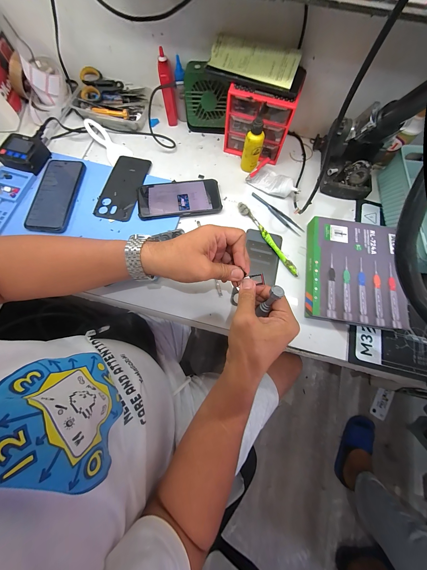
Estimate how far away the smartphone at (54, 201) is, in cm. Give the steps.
Edges: (67, 160), (43, 232)
True size parallel to the image plane ≈ 15.0 cm
Apparent size = √((67 − 43)² + (232 − 160)²) = 76 px
Focal length ≈ 210 px
Distance = focal length × true size / apparent size = 210 × 15.0 / 76 = 41.4 cm
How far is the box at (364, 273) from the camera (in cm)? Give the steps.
Edges: (356, 222), (356, 325)
True size parallel to the image plane ≈ 19.0 cm
Apparent size = 325 − 222 = 103 px
Distance = focal length × true size / apparent size = 210 × 19.0 / 103 = 38.7 cm
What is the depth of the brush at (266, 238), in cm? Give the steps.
Edges: (238, 203), (298, 276)
True size parallel to the image plane ≈ 18.7 cm
Apparent size = √((298 − 238)² + (276 − 203)²) = 94 px
Distance = focal length × true size / apparent size = 210 × 18.7 / 94 = 41.8 cm
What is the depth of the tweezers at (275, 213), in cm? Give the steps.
Edges: (251, 193), (298, 234)
True size parallel to the image plane ≈ 12.9 cm
Apparent size = √((298 − 251)² + (234 − 193)²) = 62 px
Distance = focal length × true size / apparent size = 210 × 12.9 / 62 = 43.7 cm
